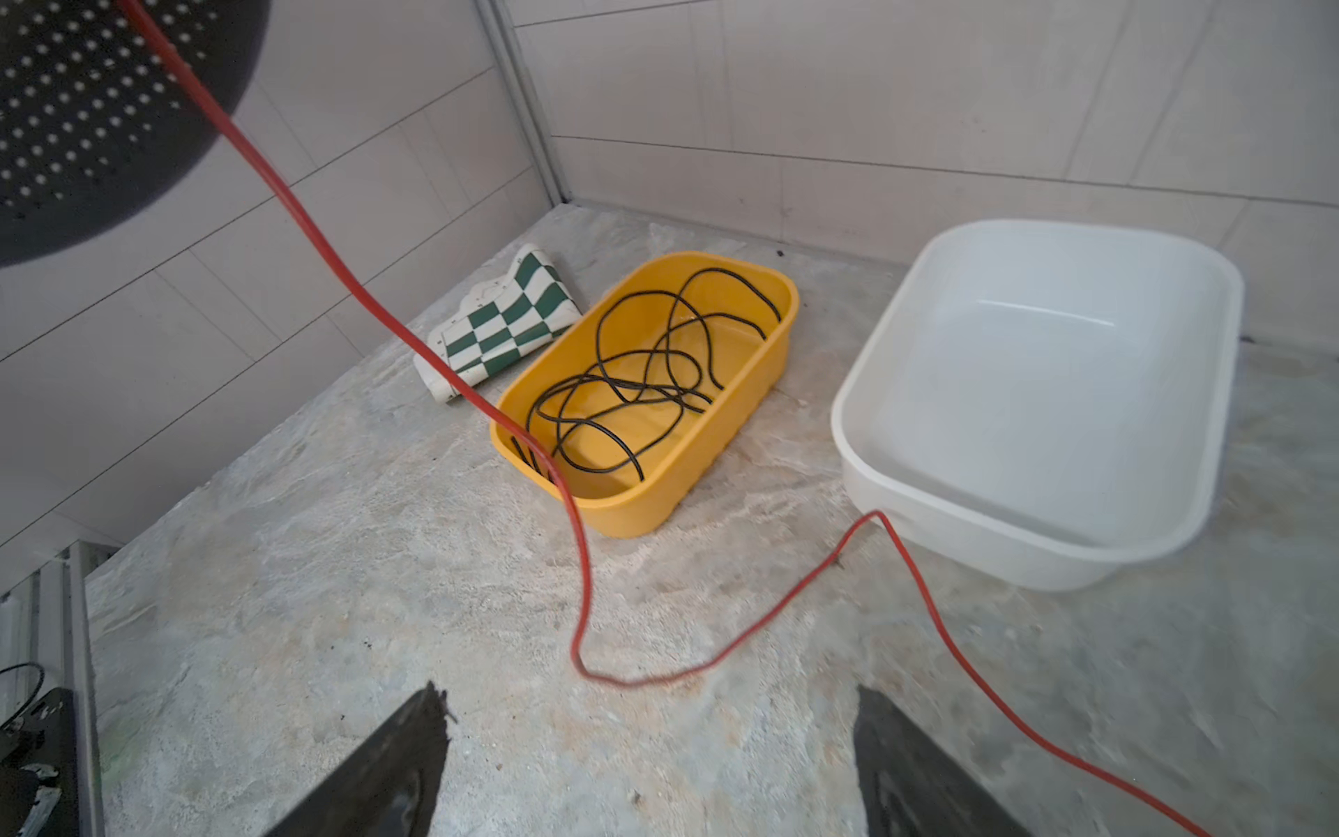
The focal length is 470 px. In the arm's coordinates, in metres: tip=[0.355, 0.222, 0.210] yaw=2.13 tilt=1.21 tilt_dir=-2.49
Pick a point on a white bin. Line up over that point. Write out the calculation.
White bin: pixel (980, 540)
Spot straight below the gripper: (734, 830)
Gap right in the picture ≈ 0.143 m
Gap up in the picture ≈ 0.099 m
Picture right, in the arm's axes = (cos(yaw), sin(yaw)) = (cos(2.13), sin(2.13)) = (-0.531, 0.848)
Picture up, in the arm's axes = (-sin(yaw), cos(yaw)) = (-0.848, -0.531)
Move = gap right · picture right + gap up · picture up = 0.143 · (-0.531, 0.848) + 0.099 · (-0.848, -0.531) = (-0.160, 0.069) m
Target = tip + move = (0.355, 0.222) + (-0.160, 0.069) = (0.195, 0.291) m
Distance to move = √((-0.160)² + 0.069²) = 0.174 m
Lined up before the move (within 0.02 m)? 0.174 ≥ 0.02, so no
